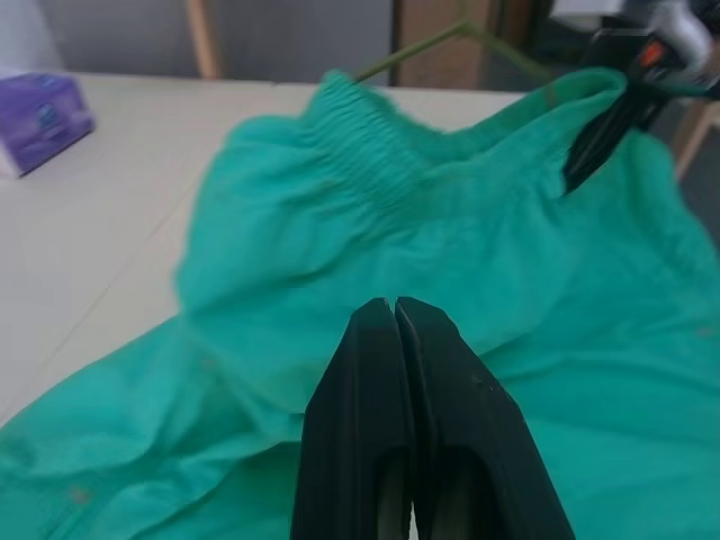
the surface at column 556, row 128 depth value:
21 centimeters
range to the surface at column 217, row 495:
19 centimeters
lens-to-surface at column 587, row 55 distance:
23 centimeters
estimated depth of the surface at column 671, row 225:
25 centimeters
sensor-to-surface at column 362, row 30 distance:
82 centimeters
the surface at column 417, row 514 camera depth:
7 centimeters
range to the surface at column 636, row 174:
25 centimeters
